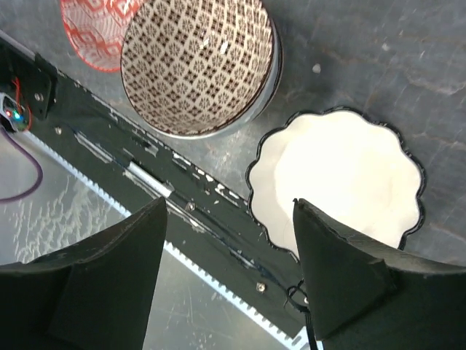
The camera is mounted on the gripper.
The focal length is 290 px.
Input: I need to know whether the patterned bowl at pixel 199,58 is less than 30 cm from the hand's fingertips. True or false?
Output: true
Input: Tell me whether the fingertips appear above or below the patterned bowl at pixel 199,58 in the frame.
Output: below
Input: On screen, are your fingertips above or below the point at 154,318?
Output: above
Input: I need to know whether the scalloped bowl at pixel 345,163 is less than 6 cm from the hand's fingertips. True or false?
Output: false
